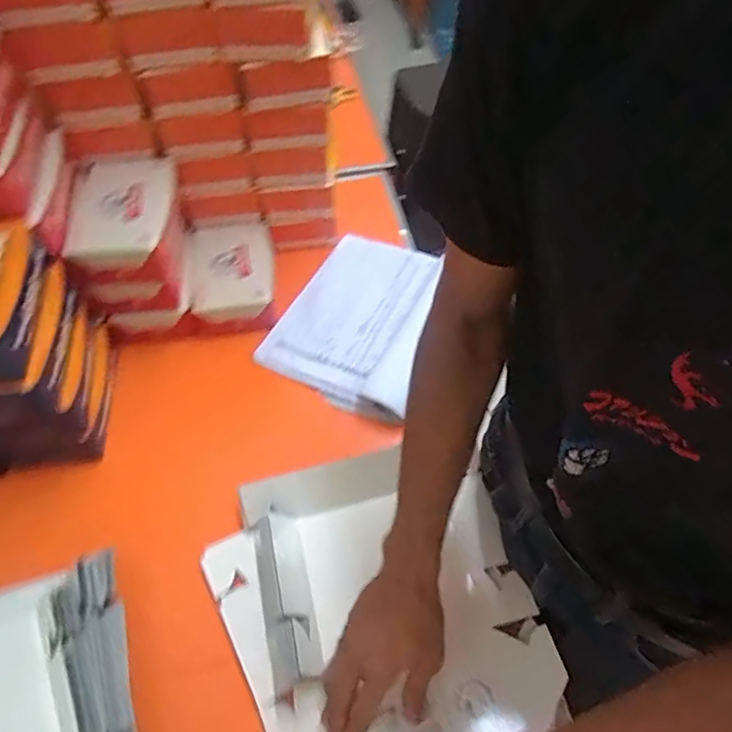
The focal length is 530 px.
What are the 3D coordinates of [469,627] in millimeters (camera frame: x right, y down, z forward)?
(108, 274, 559)

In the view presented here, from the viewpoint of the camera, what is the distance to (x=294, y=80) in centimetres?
71.4

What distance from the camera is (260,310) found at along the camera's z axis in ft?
2.600

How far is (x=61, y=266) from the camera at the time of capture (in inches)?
25.28

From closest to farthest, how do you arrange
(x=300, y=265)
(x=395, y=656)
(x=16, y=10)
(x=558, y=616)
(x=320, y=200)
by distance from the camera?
(x=395, y=656), (x=558, y=616), (x=16, y=10), (x=320, y=200), (x=300, y=265)

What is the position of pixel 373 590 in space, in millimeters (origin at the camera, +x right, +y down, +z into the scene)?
(7, 204, 485)

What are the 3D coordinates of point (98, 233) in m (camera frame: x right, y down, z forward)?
(-0.339, -0.168, 0.676)

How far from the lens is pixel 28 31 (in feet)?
1.980

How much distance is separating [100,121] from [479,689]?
830 mm

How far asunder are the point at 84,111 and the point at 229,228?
0.823 ft

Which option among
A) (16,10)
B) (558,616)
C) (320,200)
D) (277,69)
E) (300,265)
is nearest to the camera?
(558,616)

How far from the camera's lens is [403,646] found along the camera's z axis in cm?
44.5

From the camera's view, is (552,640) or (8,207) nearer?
(552,640)

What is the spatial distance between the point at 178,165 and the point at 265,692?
68.3 centimetres

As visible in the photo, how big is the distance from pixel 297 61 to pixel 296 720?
0.751m

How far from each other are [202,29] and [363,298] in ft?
1.355

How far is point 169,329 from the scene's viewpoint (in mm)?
787

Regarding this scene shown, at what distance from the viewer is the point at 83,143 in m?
0.738

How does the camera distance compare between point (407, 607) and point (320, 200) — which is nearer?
point (407, 607)

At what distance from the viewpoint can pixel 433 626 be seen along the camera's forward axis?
0.450 meters

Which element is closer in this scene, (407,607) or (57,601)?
(407,607)

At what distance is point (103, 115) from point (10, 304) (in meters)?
0.331

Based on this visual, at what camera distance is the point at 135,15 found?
0.635 metres
